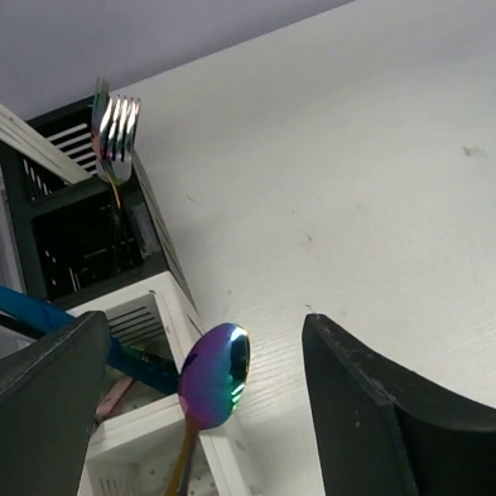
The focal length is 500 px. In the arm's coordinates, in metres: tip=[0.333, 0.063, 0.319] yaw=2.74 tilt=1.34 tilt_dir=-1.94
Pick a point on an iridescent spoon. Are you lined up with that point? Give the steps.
Iridescent spoon: pixel (216, 364)
Going straight down, the gripper lands at: (265, 443)
Gap right in the picture ≈ -0.018 m
Gap up in the picture ≈ 0.026 m
Picture right, in the arm's axes = (cos(yaw), sin(yaw)) = (cos(2.74), sin(2.74)) = (-0.920, 0.391)
Picture up, in the arm's axes = (-sin(yaw), cos(yaw)) = (-0.391, -0.920)
Move = gap right × picture right + gap up × picture up = -0.018 × (-0.920, 0.391) + 0.026 × (-0.391, -0.920) = (0.006, -0.031) m
Target = tip + move = (0.333, 0.063) + (0.006, -0.031) = (0.339, 0.032) m
Distance to move = √(0.006² + (-0.031)²) = 0.032 m
Lined up (within 0.02 m)? 0.032 ≥ 0.02, so no
